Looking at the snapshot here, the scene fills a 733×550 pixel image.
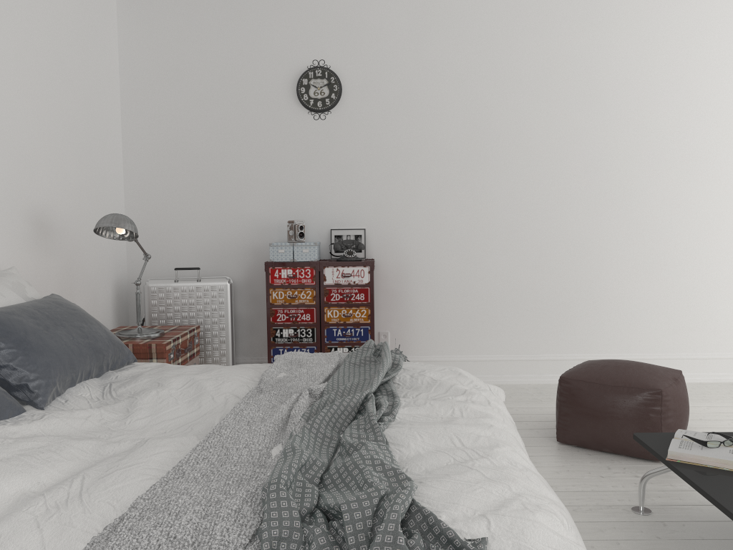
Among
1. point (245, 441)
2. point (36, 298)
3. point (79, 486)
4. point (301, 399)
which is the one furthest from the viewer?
point (36, 298)

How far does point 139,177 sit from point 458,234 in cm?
237

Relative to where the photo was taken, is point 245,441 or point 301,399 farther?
point 301,399

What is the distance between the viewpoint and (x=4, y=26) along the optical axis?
10.4 ft

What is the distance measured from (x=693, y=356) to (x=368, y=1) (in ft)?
11.4

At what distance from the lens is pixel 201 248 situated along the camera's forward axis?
184 inches

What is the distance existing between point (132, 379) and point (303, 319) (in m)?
1.92

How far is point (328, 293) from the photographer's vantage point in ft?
14.4

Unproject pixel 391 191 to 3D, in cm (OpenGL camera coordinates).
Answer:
(18, 60, -460)

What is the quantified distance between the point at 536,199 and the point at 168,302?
2.70 m

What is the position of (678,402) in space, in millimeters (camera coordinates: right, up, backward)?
(1536, -626, -3128)

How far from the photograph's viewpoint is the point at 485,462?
1.73 meters

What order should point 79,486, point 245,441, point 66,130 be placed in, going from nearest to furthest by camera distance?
point 79,486 < point 245,441 < point 66,130

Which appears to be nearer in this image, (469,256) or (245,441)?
(245,441)

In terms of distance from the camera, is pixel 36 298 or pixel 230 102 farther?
pixel 230 102

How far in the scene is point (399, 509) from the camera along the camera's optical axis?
1.19 metres

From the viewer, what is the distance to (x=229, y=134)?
181 inches

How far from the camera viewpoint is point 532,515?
139 cm

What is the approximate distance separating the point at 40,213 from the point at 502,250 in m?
3.01

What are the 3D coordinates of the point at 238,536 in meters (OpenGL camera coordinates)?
(-0.25, -0.50, -1.22)

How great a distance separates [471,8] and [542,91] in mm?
777

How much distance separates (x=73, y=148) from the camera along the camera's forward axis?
3877 millimetres

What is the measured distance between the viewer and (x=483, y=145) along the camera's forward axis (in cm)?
457
